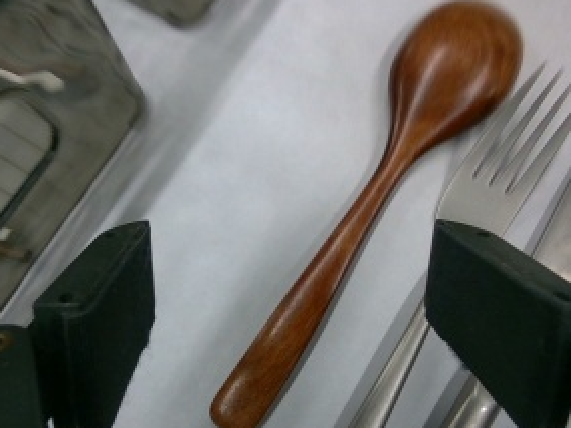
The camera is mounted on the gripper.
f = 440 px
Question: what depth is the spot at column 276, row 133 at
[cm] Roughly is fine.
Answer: 16 cm

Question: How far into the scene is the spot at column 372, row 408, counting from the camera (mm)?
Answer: 137 mm

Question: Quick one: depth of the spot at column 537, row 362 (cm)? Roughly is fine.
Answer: 7 cm

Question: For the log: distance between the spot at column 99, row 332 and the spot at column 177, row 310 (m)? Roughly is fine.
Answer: 0.08 m

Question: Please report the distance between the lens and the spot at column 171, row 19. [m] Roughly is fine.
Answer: 0.17 m

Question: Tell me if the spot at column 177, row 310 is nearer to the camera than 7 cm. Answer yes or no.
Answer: No

